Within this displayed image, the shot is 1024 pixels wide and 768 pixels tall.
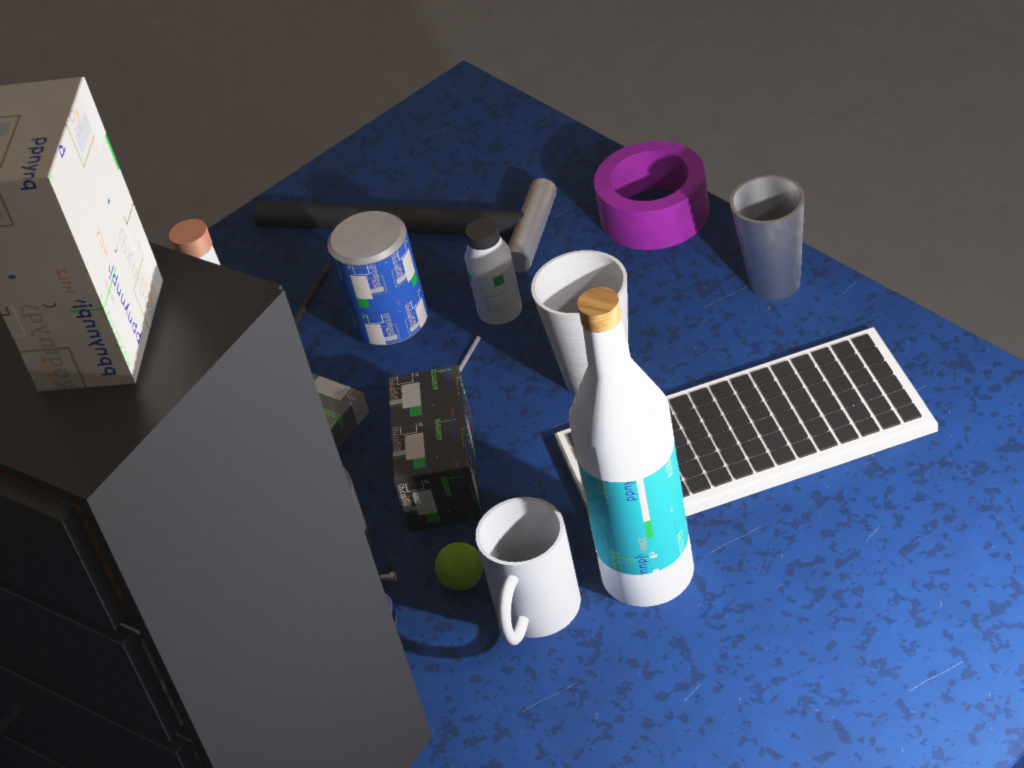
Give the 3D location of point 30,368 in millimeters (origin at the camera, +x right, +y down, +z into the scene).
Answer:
(-284, -9, 1165)

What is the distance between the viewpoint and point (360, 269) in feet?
5.877

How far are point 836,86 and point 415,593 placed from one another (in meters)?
1.867

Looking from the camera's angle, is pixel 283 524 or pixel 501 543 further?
pixel 501 543

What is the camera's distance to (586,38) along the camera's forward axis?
3486 millimetres

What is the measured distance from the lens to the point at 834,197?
10.084 feet

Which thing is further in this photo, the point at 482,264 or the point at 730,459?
the point at 482,264

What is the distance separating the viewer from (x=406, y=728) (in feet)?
4.907

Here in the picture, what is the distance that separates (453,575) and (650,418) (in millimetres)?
247

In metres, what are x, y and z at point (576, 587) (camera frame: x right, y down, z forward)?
(0.052, 0.164, 1.590)

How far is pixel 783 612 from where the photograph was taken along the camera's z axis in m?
1.563

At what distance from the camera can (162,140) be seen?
137.01 inches

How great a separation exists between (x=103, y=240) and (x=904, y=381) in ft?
2.652

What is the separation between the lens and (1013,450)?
164.3 centimetres

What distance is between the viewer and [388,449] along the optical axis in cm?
176.5

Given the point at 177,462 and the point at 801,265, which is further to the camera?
the point at 801,265

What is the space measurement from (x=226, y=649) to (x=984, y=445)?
0.706 meters

